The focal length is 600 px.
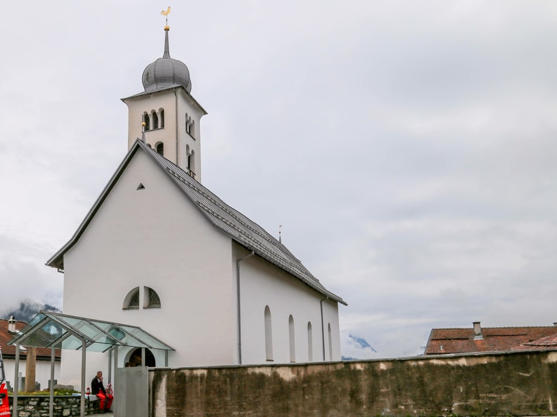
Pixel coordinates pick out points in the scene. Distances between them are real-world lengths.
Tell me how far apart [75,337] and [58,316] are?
1985 millimetres

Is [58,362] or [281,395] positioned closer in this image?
[281,395]

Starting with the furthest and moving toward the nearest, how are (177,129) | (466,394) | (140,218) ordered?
(177,129) > (140,218) > (466,394)

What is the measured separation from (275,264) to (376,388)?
32.2ft

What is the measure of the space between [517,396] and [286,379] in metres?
5.57

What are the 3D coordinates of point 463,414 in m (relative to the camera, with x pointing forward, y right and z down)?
(14.41, 4.43, 4.96)

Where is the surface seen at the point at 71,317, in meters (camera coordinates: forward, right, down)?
(16.99, -5.84, 3.07)

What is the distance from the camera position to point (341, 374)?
49.9 ft

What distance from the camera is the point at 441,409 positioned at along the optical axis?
47.9 ft

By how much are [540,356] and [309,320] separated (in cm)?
1823

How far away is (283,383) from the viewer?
1535 cm

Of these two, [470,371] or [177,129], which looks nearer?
[470,371]

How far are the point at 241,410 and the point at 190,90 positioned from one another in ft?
118

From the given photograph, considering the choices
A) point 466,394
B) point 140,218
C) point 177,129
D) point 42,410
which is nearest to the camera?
point 466,394

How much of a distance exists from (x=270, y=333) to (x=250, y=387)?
9225 millimetres

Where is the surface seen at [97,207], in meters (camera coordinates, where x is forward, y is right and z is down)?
(23.31, -7.00, -0.05)

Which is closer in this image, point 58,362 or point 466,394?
point 466,394

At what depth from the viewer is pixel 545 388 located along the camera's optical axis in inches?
554

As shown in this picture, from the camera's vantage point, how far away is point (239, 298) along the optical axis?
828 inches

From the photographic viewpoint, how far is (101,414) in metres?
19.3

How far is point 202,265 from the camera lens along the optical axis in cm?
2107

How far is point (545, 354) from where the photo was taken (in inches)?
562

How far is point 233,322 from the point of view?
66.4 ft
